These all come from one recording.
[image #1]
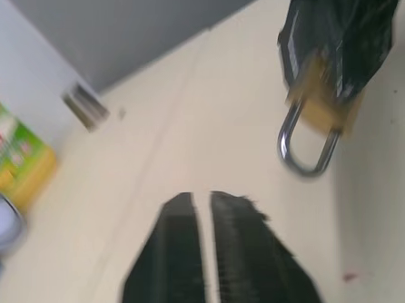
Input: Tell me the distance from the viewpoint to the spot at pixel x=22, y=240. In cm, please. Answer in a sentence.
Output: From the lens, the spot at pixel x=22, y=240 is about 50.7 cm away.
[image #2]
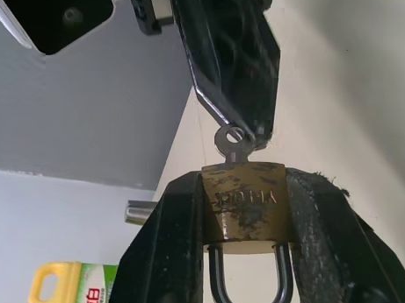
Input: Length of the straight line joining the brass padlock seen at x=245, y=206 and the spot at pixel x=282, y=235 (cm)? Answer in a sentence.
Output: Measured in 3D, the distance from the brass padlock seen at x=245, y=206 to the spot at pixel x=282, y=235 is 1.1 cm.
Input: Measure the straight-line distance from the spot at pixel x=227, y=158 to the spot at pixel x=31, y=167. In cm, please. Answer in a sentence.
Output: A straight line from the spot at pixel x=227, y=158 to the spot at pixel x=31, y=167 would be 80.9 cm long.
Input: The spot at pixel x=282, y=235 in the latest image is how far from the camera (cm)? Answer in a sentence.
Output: The depth of the spot at pixel x=282, y=235 in the latest image is 8.4 cm.
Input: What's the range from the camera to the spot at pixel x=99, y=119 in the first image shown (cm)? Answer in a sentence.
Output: The camera is separated from the spot at pixel x=99, y=119 in the first image shown by 68.2 cm.
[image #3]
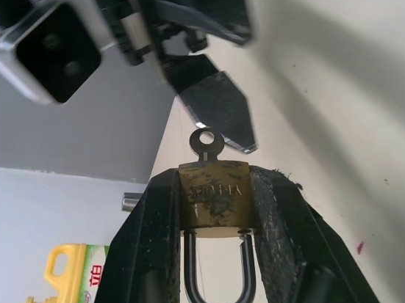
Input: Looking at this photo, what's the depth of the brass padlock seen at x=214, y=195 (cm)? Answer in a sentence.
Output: The distance between the lens and the brass padlock seen at x=214, y=195 is 8.8 cm.
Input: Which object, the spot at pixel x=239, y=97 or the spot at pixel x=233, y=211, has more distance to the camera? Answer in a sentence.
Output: Comparing the spot at pixel x=239, y=97 with the spot at pixel x=233, y=211, the object at greater depth is the spot at pixel x=239, y=97.
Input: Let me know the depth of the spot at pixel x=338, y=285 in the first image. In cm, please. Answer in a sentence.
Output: From the lens, the spot at pixel x=338, y=285 in the first image is about 17.2 cm away.
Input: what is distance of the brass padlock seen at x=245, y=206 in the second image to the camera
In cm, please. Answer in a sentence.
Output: From where the picture was taken, the brass padlock seen at x=245, y=206 in the second image is about 8.7 cm away.
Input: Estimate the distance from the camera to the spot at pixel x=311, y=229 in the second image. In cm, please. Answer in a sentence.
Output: The camera sees the spot at pixel x=311, y=229 in the second image at a depth of 7.2 cm.
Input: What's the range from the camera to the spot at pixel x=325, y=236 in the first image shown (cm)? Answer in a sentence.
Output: From where the picture was taken, the spot at pixel x=325, y=236 in the first image shown is about 19.2 cm away.
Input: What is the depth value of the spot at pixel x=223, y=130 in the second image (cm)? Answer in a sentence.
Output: The distance from the camera to the spot at pixel x=223, y=130 in the second image is 10.3 cm.
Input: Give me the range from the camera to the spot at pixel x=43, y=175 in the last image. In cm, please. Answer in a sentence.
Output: The camera sees the spot at pixel x=43, y=175 in the last image at a depth of 78.0 cm.
